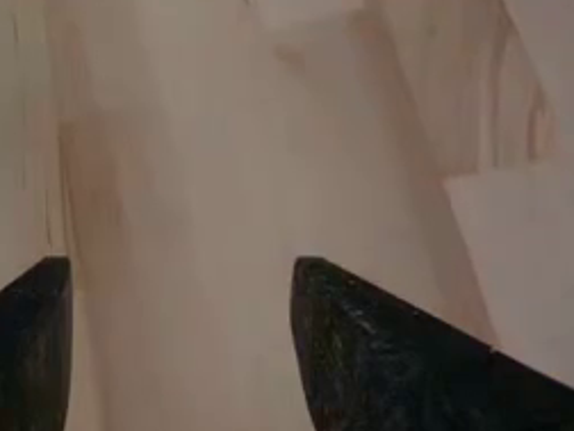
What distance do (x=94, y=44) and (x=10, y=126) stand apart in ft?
0.167

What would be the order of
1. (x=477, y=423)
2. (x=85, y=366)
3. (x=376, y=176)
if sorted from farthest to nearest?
1. (x=376, y=176)
2. (x=85, y=366)
3. (x=477, y=423)

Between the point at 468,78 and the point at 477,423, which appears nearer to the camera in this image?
the point at 477,423

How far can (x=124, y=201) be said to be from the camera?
284 mm

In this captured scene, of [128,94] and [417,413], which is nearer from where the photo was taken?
[417,413]

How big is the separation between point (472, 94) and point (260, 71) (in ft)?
0.267

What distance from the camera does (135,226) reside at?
281 mm

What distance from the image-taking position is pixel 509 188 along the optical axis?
29.0 cm

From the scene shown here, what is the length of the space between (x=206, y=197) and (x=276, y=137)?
3.7 centimetres

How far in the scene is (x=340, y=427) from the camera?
94 millimetres

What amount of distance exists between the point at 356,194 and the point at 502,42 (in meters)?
0.087

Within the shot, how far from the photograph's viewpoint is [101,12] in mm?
311

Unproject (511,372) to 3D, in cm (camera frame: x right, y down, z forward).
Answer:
(2.1, 1.5, 7.7)

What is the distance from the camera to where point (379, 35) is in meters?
0.310

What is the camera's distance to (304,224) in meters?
0.283

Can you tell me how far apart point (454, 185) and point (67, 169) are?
0.148 m

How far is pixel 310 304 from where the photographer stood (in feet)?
0.330

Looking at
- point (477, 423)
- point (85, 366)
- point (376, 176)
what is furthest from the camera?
point (376, 176)

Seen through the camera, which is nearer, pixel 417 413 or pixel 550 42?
pixel 417 413

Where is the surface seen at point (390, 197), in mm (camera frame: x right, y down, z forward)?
(36, -7, 288)

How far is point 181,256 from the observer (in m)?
0.277

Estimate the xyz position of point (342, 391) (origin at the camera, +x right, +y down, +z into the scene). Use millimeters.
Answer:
(6, 21, 92)

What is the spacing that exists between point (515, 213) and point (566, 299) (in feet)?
0.109
